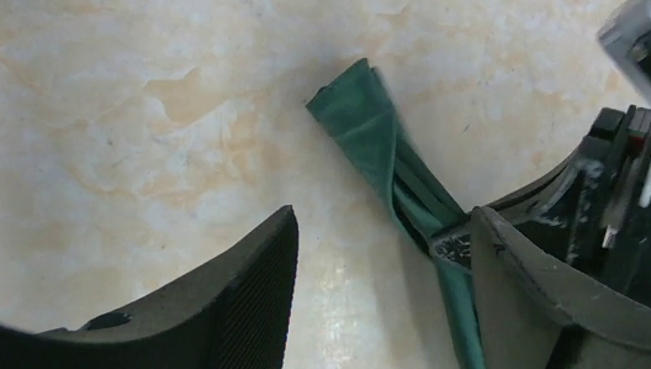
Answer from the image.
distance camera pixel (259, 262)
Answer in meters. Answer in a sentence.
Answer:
The depth at pixel (259, 262) is 0.11 m.
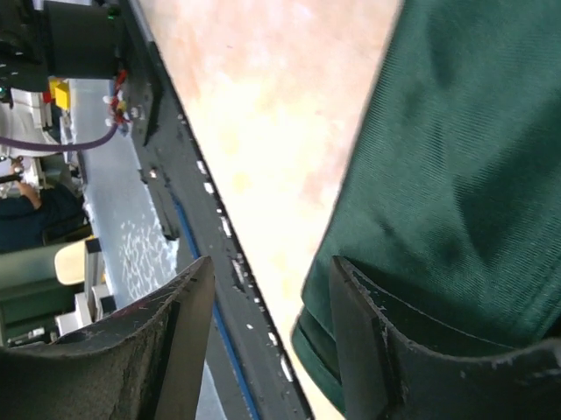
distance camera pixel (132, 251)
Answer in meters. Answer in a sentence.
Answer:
The depth at pixel (132, 251) is 0.48 m.
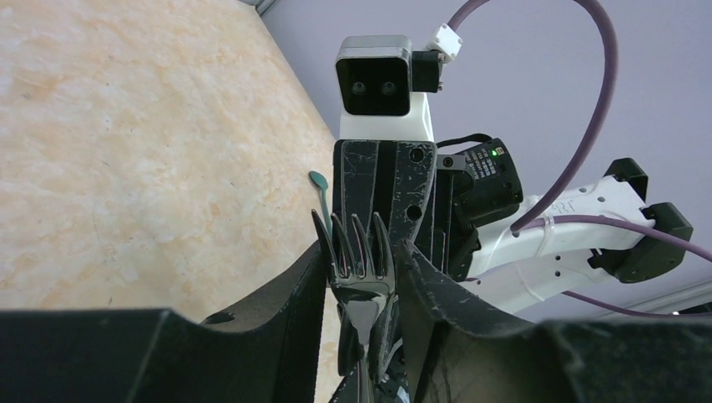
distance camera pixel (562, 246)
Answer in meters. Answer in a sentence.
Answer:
The depth at pixel (562, 246) is 0.36 m.
